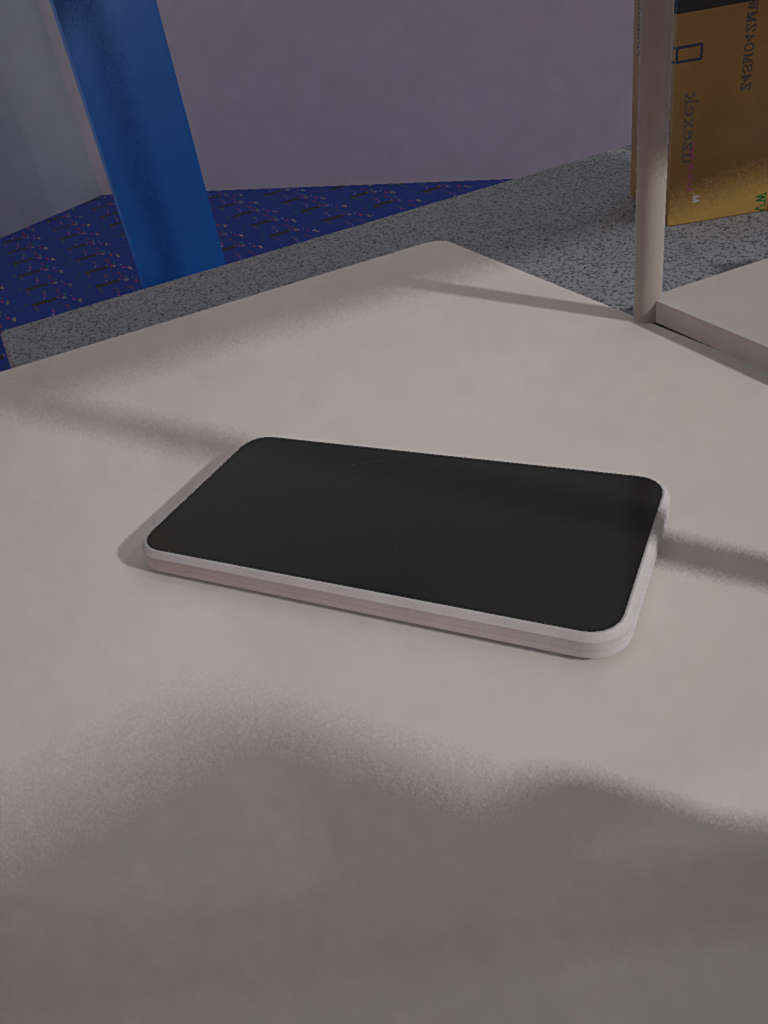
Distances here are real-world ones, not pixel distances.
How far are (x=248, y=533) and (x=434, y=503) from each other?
0.06 m

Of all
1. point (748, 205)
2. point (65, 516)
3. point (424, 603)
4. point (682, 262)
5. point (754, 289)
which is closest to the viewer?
point (424, 603)

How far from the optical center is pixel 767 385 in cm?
28.4

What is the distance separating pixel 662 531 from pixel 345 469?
10.0cm

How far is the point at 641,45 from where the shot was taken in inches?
11.30

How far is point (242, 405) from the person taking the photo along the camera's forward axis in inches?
13.19

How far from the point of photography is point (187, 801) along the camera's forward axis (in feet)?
0.58

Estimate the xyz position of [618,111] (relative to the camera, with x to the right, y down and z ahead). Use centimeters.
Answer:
(82.0, -140.1, 285.8)

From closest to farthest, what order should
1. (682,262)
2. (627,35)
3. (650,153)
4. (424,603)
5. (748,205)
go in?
(424,603)
(650,153)
(682,262)
(748,205)
(627,35)

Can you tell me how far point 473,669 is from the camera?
7.70 inches

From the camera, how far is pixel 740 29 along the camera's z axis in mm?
390

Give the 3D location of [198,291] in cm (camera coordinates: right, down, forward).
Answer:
(-10.8, -12.8, 47.4)

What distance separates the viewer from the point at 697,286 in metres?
0.34

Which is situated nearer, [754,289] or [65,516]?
[65,516]

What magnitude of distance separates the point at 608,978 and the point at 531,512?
0.12 m

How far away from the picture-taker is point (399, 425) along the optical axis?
0.987 ft

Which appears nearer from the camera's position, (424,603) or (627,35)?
(424,603)

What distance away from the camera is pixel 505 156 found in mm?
3120

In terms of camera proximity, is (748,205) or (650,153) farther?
(748,205)

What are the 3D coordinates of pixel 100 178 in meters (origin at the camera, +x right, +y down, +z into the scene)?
(-1.413, -1.662, 4.071)

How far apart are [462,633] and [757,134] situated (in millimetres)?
351

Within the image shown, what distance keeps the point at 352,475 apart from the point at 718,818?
0.482ft

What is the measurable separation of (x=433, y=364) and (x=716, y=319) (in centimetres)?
11.1
